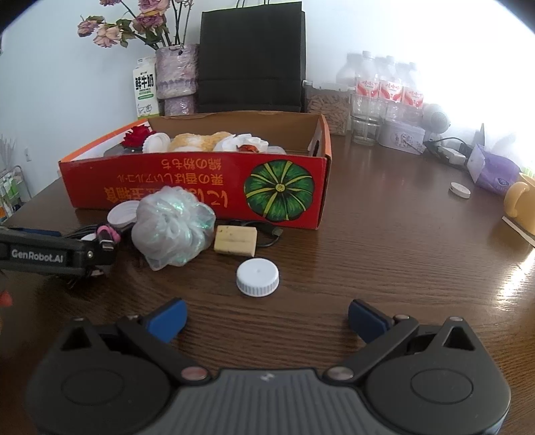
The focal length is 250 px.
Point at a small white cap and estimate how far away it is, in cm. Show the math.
Position in the image: (257, 275)
Edge pixels: (236, 277), (279, 277)
Span in pixels = 279 − 236 = 43 px
Real span ≈ 2.9 cm
Distance = focal length × real span / span in pixels = 250 × 2.9 / 43 = 16.9 cm
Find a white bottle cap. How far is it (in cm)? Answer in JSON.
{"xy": [121, 215], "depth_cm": 22.2}
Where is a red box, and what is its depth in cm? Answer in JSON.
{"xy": [279, 189], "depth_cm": 20.7}
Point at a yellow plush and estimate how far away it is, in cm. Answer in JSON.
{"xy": [186, 139], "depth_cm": 28.2}
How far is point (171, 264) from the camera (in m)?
0.18
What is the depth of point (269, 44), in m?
0.43
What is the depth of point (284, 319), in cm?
15.6
